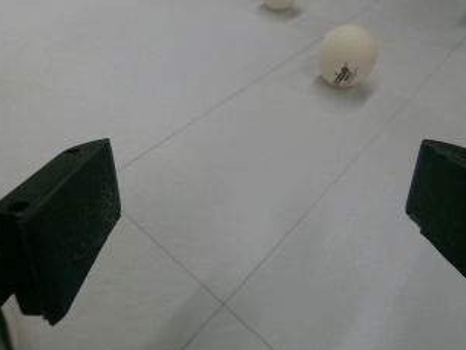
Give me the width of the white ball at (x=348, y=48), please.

3.6 cm

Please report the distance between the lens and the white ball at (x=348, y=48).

21.2 cm

